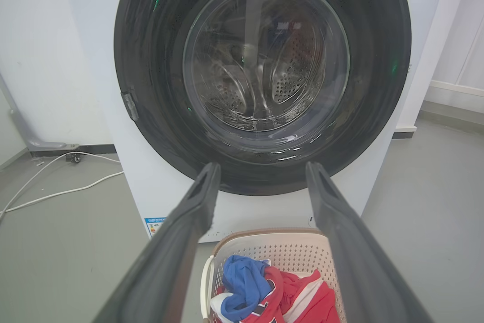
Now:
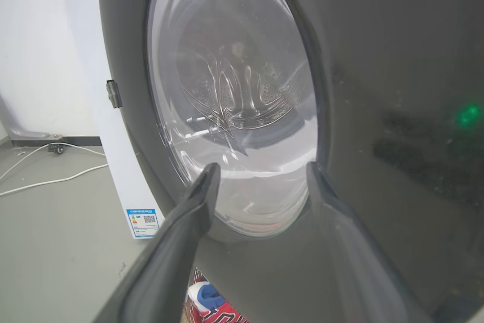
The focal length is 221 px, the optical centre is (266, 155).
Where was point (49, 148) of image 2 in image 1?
[66, 158]
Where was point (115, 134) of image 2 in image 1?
[130, 144]
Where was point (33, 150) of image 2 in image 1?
[51, 159]
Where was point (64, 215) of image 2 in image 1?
[84, 224]
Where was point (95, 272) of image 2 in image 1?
[116, 281]
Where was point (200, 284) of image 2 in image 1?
[222, 296]
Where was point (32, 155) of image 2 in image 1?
[50, 165]
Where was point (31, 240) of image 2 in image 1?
[52, 250]
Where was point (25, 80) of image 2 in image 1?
[40, 92]
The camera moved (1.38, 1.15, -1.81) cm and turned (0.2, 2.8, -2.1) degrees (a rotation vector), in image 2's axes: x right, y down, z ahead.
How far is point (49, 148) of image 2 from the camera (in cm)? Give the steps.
Same point in image 1: (66, 158)
Lens distortion: too large to triangulate
Depth ~ 96.8 cm
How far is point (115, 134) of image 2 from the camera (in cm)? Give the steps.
Same point in image 1: (130, 144)
Lens distortion: small
With the camera's turn undone = (130, 144) rotated by (-0.2, -2.8, 2.1) degrees = (115, 139)
Parallax in y = 139 - 134 = 5 px, too small to triangulate
Depth ~ 44.2 cm
